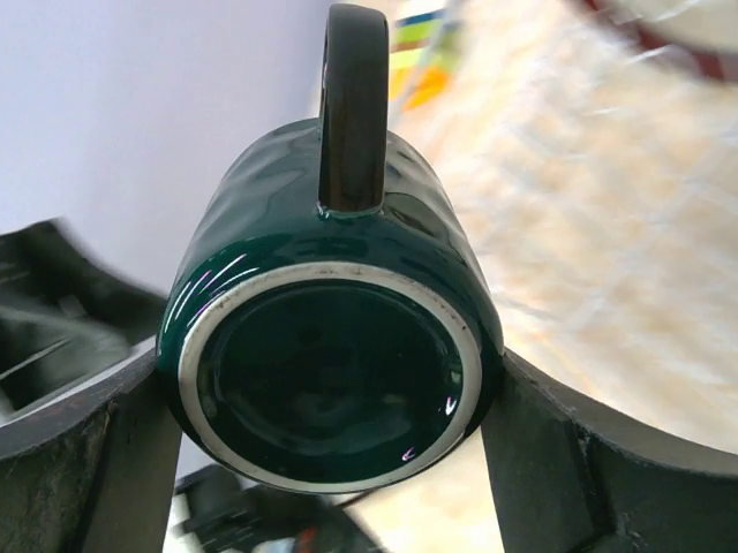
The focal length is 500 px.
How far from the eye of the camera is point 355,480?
4.78 inches

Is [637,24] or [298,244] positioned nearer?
[298,244]

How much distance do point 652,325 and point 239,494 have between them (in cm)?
42.0

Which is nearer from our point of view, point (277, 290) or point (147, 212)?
point (277, 290)

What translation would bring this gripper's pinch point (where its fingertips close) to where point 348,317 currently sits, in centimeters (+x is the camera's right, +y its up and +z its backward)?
(0.5, 1.3, 4.4)

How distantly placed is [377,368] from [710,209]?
0.305m

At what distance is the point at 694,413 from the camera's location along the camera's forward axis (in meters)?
0.307

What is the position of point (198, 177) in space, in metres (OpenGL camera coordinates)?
(-0.258, 0.149, -0.744)

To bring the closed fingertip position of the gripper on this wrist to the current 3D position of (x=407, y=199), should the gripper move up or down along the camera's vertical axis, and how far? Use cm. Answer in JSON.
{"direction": "up", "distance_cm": 3.9}

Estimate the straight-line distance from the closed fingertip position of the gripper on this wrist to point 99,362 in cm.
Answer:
16.7

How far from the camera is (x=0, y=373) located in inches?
9.84

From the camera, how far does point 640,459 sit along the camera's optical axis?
6.7 centimetres

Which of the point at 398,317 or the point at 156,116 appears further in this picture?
the point at 156,116

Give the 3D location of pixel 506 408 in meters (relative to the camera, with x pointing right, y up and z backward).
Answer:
(0.032, -0.031, -0.118)

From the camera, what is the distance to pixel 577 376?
370 millimetres

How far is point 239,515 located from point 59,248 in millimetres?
340

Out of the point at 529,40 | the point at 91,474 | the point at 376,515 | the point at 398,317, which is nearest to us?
the point at 91,474

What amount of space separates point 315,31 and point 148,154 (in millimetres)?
331

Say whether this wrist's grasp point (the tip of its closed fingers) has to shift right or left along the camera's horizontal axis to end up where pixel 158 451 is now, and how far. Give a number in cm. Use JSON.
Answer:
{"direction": "left", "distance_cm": 3.8}

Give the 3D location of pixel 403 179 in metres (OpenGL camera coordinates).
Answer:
(0.008, 0.024, -0.126)

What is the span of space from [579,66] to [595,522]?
419 millimetres

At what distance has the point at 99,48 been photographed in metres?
0.637

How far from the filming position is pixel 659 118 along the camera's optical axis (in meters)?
0.355

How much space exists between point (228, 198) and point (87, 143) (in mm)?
653

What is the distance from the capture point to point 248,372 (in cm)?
10.9

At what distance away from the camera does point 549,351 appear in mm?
391

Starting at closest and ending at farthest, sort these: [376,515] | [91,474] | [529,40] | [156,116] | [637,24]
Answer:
[91,474] < [637,24] < [529,40] < [376,515] < [156,116]
